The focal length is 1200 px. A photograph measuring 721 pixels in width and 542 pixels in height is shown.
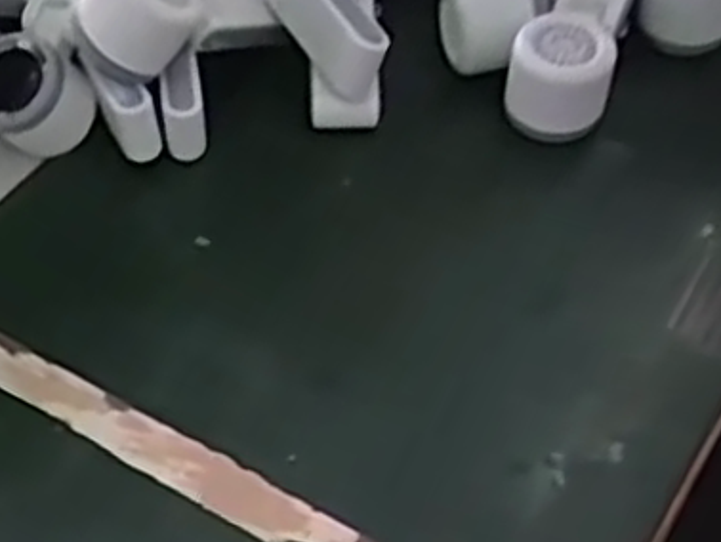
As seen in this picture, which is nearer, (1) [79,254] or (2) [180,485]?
(2) [180,485]

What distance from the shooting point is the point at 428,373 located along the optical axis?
2.350ft

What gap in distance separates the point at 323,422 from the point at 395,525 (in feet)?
0.276

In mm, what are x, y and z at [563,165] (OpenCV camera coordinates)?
(117, -61, 708)

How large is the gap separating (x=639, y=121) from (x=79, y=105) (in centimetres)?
32.8

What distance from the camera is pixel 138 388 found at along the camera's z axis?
736 millimetres

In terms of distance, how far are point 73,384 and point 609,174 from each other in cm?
32.4

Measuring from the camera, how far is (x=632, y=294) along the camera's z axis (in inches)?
27.28

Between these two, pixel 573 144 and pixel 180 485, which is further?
pixel 573 144

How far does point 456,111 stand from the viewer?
0.722 m

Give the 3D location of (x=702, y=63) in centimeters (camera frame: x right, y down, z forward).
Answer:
(21.0, -12.7, 76.5)

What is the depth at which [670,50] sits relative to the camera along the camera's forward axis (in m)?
0.759

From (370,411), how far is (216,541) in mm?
191

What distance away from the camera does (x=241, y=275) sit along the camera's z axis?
71.4cm

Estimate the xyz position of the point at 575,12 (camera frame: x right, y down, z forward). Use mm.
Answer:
(122, -147, 707)

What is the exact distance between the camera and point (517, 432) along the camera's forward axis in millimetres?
723

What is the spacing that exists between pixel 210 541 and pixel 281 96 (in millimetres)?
284

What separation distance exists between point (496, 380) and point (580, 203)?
0.114 m

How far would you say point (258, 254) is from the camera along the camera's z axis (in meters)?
0.711

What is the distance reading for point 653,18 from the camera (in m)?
0.742

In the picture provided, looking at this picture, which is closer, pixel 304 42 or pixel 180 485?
pixel 180 485
